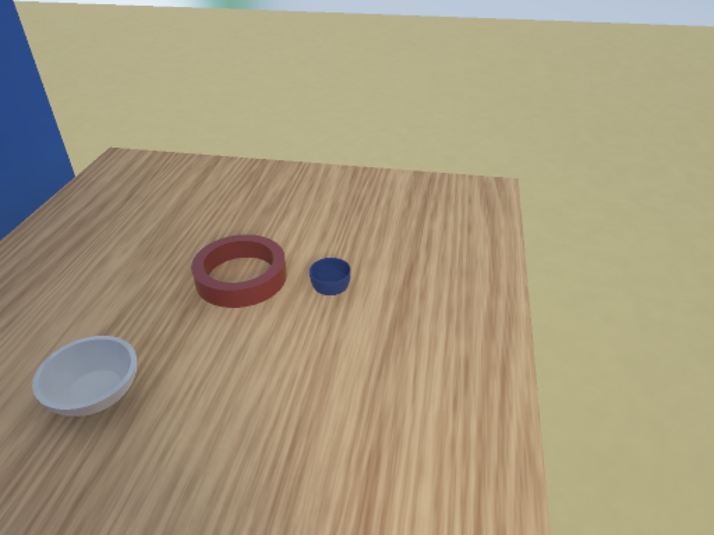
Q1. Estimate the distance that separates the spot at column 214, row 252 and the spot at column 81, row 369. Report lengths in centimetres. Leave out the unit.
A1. 18.9

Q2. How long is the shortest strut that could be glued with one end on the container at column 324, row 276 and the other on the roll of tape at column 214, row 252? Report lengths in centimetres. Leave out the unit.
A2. 2.8

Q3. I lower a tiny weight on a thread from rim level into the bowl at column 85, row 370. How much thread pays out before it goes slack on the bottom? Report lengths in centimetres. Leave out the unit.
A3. 2.5

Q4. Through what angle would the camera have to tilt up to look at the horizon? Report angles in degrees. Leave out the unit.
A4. 38

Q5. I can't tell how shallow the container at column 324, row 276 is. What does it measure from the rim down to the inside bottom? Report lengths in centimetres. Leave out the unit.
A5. 1.5

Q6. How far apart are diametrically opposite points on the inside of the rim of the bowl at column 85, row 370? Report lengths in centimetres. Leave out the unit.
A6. 7.4

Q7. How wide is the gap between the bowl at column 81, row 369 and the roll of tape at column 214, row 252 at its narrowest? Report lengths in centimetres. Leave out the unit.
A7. 10.3

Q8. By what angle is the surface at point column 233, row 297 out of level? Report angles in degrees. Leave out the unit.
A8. 89

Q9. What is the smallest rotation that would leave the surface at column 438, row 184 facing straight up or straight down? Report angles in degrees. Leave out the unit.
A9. 0

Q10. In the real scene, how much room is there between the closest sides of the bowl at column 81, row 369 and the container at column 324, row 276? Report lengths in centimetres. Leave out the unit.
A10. 19.1

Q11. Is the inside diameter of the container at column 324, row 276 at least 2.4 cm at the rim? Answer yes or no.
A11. Yes

